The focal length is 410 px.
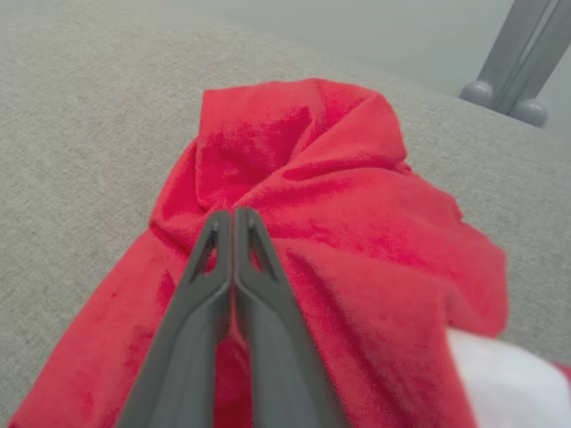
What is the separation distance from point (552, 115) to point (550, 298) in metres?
0.45

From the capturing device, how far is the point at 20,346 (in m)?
0.16

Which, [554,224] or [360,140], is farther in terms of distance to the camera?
[554,224]

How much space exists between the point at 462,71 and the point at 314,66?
34.5 cm

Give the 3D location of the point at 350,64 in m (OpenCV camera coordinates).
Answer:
(0.055, -0.127, 0.351)

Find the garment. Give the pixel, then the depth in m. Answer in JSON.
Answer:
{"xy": [333, 165], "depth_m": 0.137}

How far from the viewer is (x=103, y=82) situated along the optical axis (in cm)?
28.5

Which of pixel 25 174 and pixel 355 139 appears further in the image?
pixel 25 174

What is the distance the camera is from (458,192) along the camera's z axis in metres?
0.25

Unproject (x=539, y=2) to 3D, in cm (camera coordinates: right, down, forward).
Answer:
(29.2, -24.5, 49.7)

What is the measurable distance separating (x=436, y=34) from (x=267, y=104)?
513 mm

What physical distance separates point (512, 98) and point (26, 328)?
2.037 feet

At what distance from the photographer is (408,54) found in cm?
61.1

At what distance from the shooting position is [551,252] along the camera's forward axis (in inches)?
8.95

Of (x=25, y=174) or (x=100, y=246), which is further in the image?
(x=25, y=174)

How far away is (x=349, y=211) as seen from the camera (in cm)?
12.9

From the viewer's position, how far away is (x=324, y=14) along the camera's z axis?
63.8 centimetres

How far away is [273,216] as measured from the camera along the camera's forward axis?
12.9 cm
